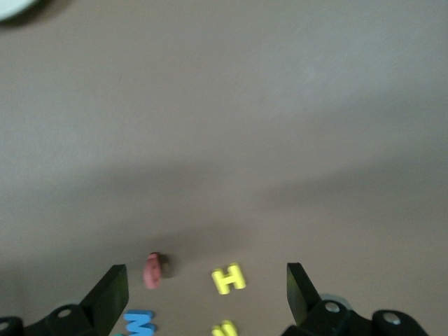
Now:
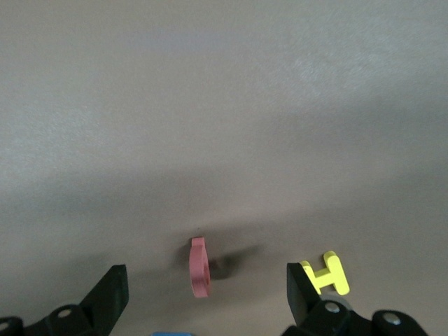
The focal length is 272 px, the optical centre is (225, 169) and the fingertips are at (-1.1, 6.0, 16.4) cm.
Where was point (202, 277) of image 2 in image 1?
[153, 277]
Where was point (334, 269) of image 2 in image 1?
[235, 273]
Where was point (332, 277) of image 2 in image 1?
[233, 278]
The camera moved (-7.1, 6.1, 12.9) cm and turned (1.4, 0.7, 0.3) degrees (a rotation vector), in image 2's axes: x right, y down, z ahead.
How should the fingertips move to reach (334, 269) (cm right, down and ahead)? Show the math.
In image 1: (235, 273)
Lens distortion: small
With the camera's turn undone = (235, 273) rotated by (-1.4, -0.7, -0.3) degrees = (232, 281)
Parallax in x = 232 - 334 = -102 px
Pixels from centre = 232 - 225 = 7 px
Depth = (focal length * move right - pixels from centre * move ahead) / parallax = (272 * (-7.1) - 7 * 12.9) / (-102) = (-1931.2 - 90.3) / (-102) = -2021.5 / (-102) = 19.8 cm
Right of the camera = (x - centre x) * depth / focal length = (334 - 225) * 19.8 / 272 = 7.9 cm
Down from the camera = (y - centre y) * depth / focal length = (269 - 169) * 19.8 / 272 = 7.3 cm
Offset = (right, down, depth) - fingertips = (7.9, 7.3, 19.8) - (-1.1, 6.0, 16.4) = (9.0, 1.3, 3.4) cm
Between the fingers? no
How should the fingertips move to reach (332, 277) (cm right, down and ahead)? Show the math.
In image 1: (233, 278)
Lens distortion: small
With the camera's turn undone = (233, 278) rotated by (-1.4, -0.7, -0.3) degrees = (230, 286)
Parallax in x = 230 - 332 = -102 px
Pixels from centre = 230 - 225 = 5 px
Depth = (focal length * move right - pixels from centre * move ahead) / parallax = (272 * (-7.1) - 5 * 12.9) / (-102) = (-1931.2 - 64.5) / (-102) = -1995.7 / (-102) = 19.6 cm
Right of the camera ~ 7.7 cm
Down from the camera ~ 7.9 cm
Offset = (right, down, depth) - fingertips = (7.7, 7.9, 19.6) - (-1.1, 6.0, 16.4) = (8.8, 1.9, 3.2) cm
Between the fingers? no
